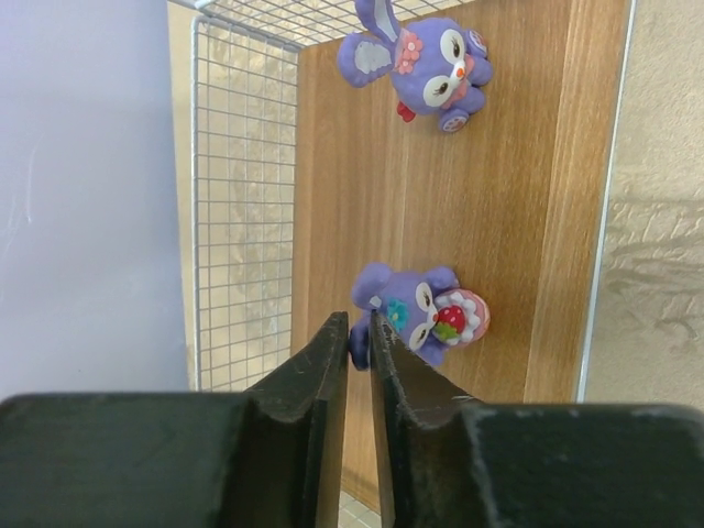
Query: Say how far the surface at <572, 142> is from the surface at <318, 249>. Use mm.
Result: approximately 164 mm
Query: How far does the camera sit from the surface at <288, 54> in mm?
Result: approximately 298 mm
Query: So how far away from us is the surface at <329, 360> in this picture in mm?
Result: approximately 101 mm
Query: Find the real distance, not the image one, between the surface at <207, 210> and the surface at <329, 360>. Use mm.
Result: approximately 339 mm
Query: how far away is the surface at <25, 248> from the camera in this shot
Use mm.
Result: approximately 374 mm
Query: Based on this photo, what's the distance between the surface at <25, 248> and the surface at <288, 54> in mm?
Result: approximately 286 mm
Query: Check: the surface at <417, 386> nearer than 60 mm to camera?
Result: nope
